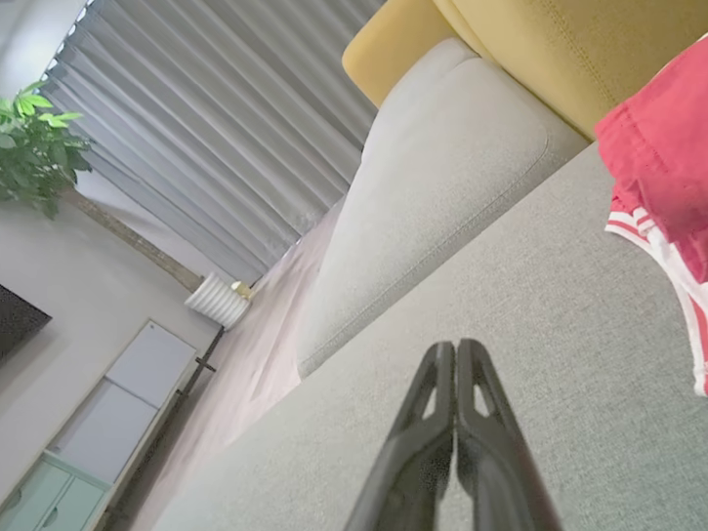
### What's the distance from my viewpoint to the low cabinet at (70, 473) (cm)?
Roughly 223.6 cm from the viewpoint.

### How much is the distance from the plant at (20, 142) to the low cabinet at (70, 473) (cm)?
Somewhere around 207.8 cm.

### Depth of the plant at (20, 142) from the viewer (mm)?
I'd say 3314 mm.

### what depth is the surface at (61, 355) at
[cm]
Looks like 297.7 cm.

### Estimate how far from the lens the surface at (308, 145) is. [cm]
Roughly 398.2 cm.

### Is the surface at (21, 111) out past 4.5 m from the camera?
No

